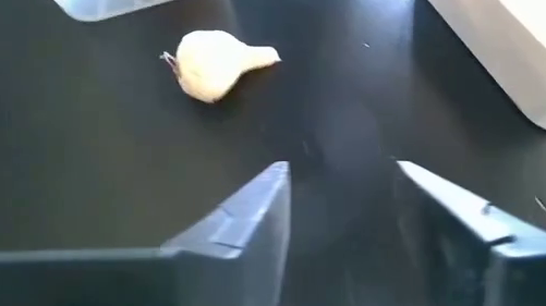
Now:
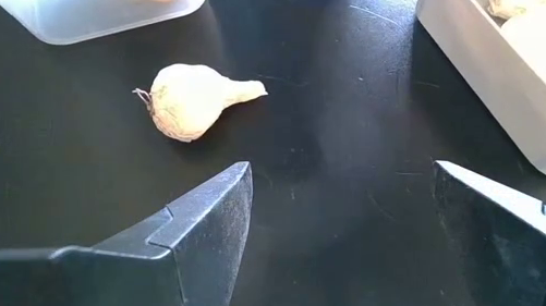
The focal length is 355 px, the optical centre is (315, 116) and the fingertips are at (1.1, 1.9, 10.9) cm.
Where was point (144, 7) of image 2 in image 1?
out of view
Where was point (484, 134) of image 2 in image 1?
[483, 94]
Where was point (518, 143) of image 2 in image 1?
[513, 98]
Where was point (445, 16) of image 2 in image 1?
out of view
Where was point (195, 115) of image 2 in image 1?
[217, 77]
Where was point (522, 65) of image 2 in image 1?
[517, 26]
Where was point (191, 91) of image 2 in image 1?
[213, 57]
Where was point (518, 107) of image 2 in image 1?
[513, 64]
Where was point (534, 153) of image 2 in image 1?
[529, 106]
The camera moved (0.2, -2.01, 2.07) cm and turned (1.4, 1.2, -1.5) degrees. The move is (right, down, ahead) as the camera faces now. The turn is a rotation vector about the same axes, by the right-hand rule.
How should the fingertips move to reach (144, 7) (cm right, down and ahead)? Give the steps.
In image 1: out of view, so can't triangulate
Estimated depth ≈ 24.9 cm
Right of the camera = (x − centre x) × depth / focal length = (144 − 315) × 24.9 / 355 = -12.0 cm
Down from the camera = (y − centre y) × depth / focal length = (7 − 116) × 24.9 / 355 = -7.6 cm
Offset = (right, down, depth) − fingertips = (-12.0, -7.6, 24.9) − (1.1, 1.9, 10.9) = (-13.1, -9.5, 14.0) cm
Would the fingertips close on that exact spot? no
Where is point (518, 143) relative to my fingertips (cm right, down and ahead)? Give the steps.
In image 1: (513, 98)
Lens distortion: small
Without the rotation = (513, 98) rotated by (-1.4, -1.2, 1.5) degrees = (504, 112)
Disparity in y = 112 − 143 = -31 px
Pixels from centre = 112 − 116 = -4 px
Depth = (focal length × move down − pixels from centre × move ahead) / disparity = (355 × (-2.01) − (-4) × 2.07) / (-31) = (-713.55 − (-8.28)) / (-31) = -705.27 / (-31) = 22.8 cm
Right of the camera = (x − centre x) × depth / focal length = (518 − 315) × 22.8 / 355 = 13.0 cm
Down from the camera = (y − centre y) × depth / focal length = (143 − 116) × 22.8 / 355 = 1.7 cm
Offset = (right, down, depth) − fingertips = (13.0, 1.7, 22.8) − (1.1, 1.9, 10.9) = (11.9, -0.2, 11.9) cm
Would the fingertips close on that exact spot? no
